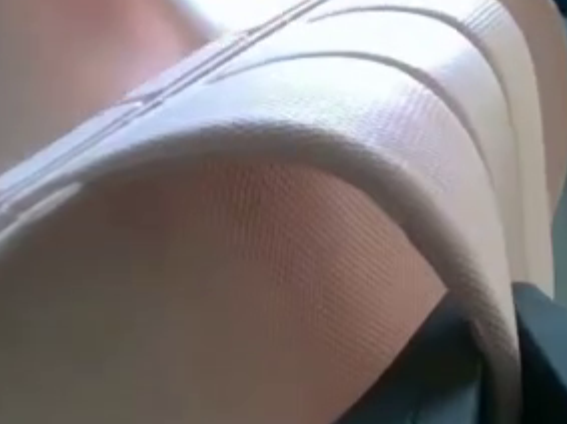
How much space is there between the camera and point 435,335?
82 millimetres

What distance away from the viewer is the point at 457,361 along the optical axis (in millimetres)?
74

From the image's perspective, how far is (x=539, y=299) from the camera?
9.2cm

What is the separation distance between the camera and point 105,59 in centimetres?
21.0

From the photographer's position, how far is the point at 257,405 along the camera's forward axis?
0.146 metres

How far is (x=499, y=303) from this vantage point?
76 millimetres

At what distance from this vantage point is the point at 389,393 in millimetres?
68

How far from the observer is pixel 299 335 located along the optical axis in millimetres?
146
